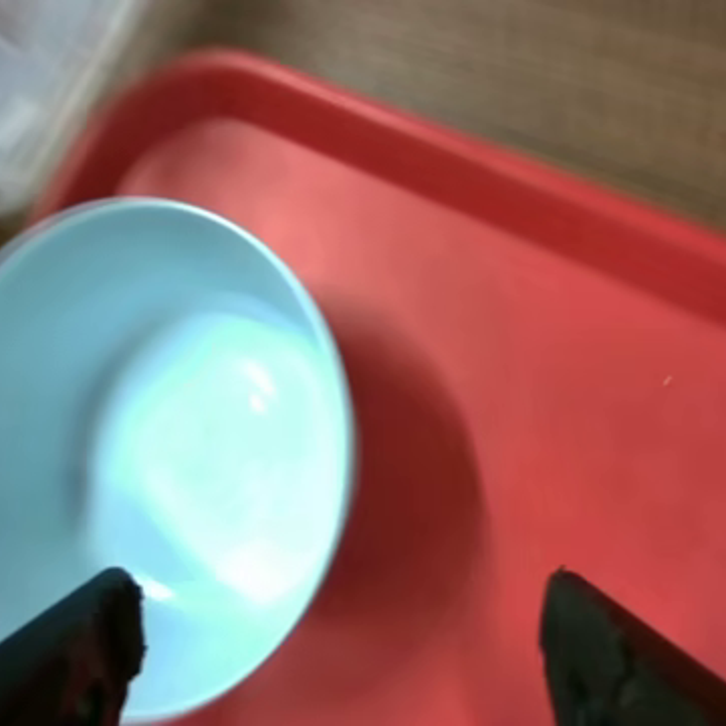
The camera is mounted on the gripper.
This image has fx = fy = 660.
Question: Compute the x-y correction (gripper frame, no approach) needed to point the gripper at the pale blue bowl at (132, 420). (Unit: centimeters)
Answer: 6 cm left and 3 cm down

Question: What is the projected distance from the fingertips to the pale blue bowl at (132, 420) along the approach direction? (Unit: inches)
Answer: 4 in

